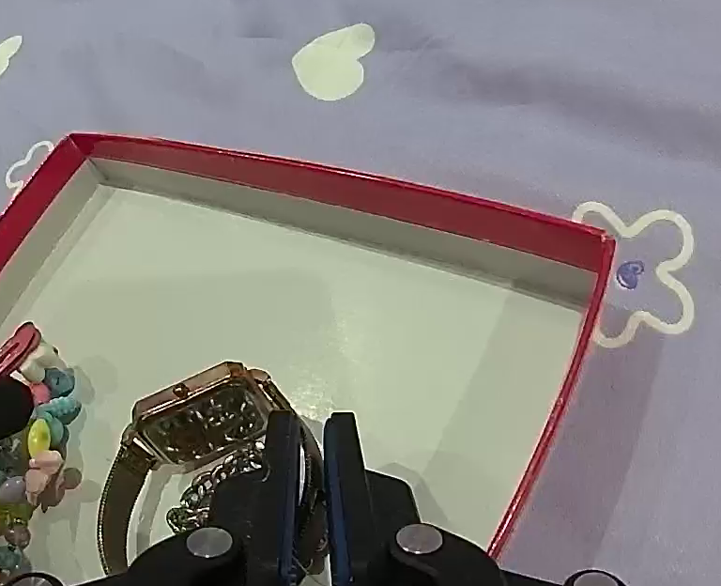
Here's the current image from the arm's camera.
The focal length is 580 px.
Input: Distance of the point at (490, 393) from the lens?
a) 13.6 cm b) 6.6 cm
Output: a) 13.6 cm
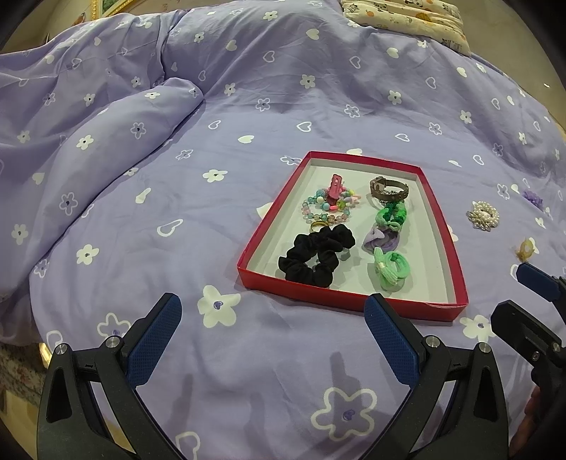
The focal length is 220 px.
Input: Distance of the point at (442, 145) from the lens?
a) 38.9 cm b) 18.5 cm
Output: a) 38.9 cm
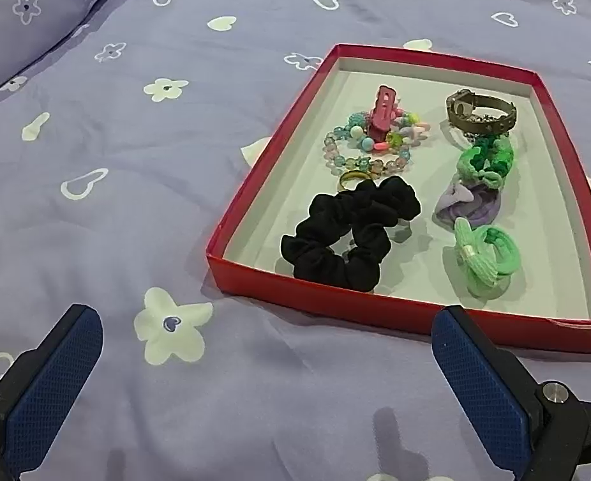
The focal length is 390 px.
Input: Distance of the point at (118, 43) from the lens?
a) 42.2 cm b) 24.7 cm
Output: a) 42.2 cm
